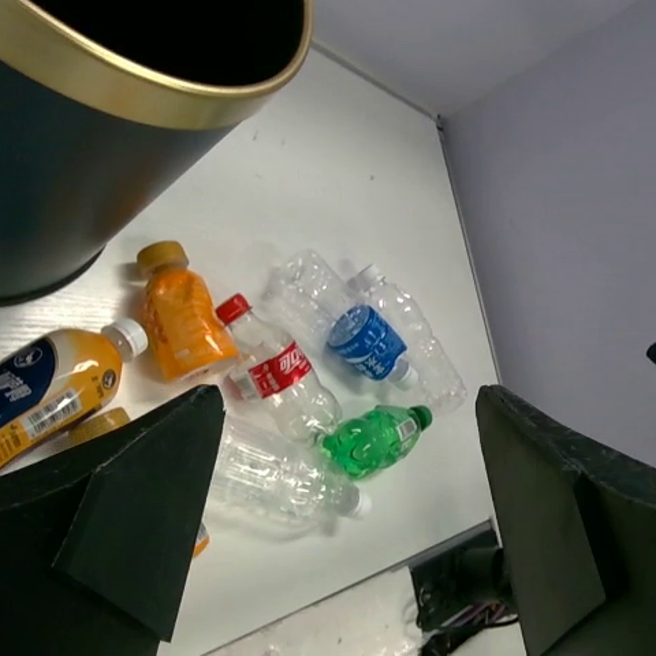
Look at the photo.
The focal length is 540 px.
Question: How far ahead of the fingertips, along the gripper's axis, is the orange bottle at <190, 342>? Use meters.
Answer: Approximately 0.179 meters.

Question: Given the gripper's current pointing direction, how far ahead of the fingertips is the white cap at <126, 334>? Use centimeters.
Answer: I'd say 16.6 centimeters.

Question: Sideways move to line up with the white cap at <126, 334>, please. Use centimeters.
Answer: Roughly 17.1 centimeters to the left.

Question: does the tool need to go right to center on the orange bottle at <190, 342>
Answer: Nope.

